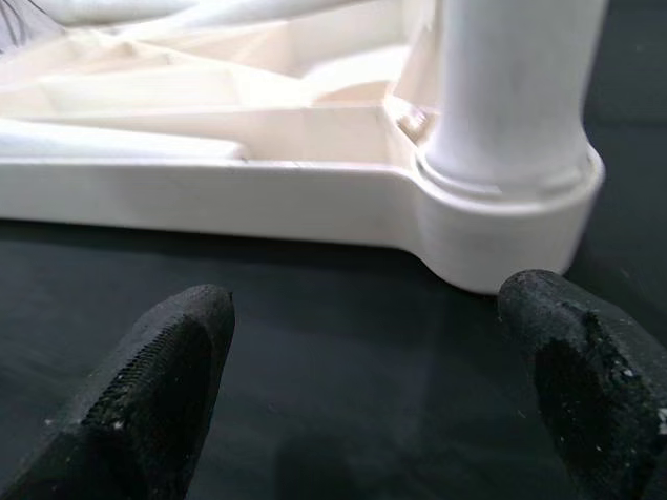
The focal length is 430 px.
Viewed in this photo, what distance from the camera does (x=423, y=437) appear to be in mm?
115

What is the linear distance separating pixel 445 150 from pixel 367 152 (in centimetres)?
5.5

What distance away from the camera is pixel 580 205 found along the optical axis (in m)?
0.117

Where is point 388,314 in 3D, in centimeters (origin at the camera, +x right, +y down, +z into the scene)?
(1.9, 2.2, 14.8)

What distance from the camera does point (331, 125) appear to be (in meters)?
0.168

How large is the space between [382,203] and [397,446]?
75mm

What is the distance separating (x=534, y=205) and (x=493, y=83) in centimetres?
3.5

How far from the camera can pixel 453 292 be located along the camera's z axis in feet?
0.494

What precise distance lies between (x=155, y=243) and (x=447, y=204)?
144 mm

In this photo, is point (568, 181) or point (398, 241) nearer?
point (568, 181)

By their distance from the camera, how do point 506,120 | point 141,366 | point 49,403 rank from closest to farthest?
point 141,366, point 506,120, point 49,403

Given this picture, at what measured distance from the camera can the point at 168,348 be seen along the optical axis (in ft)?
0.228

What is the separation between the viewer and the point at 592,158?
126 mm

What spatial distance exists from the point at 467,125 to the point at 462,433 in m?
0.081

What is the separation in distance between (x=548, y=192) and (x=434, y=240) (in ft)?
0.120

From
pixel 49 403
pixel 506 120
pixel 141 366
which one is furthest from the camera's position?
pixel 49 403

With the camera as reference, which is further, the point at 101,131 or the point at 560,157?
the point at 101,131

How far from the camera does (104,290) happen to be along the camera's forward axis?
0.608ft

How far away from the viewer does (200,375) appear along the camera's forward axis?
78 mm

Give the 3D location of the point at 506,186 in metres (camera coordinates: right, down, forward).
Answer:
(0.046, -0.017, 0.114)

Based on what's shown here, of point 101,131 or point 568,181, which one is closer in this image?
point 568,181

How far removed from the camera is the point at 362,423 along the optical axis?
0.121 metres

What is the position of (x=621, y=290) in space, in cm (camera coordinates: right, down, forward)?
(9.2, 1.3, 13.5)
